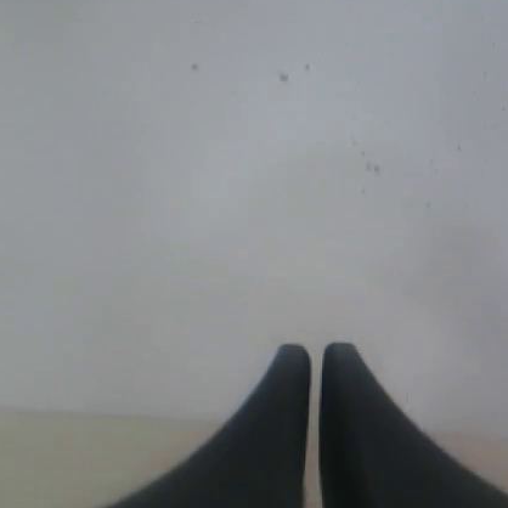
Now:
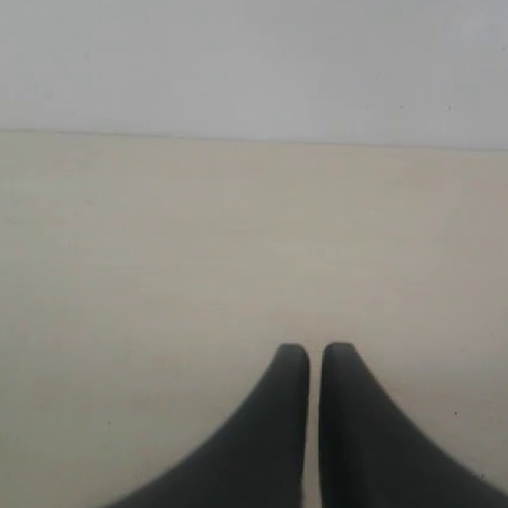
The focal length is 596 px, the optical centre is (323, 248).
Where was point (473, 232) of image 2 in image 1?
out of view
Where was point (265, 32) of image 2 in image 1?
[245, 337]
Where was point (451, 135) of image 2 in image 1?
hidden
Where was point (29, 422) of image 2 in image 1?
out of view
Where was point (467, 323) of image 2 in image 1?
out of view
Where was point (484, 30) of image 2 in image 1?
[436, 340]
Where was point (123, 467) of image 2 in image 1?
out of view
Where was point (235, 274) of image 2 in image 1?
out of view
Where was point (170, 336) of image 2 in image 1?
out of view
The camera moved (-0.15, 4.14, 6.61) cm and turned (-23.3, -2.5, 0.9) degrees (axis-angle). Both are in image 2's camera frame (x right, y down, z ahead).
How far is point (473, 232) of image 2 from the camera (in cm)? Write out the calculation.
In image 1: out of view, so can't triangulate
Depth ≈ 52.7 cm
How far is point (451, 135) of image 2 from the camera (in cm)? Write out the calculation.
In image 1: hidden, so can't triangulate
Depth ≈ 67.2 cm
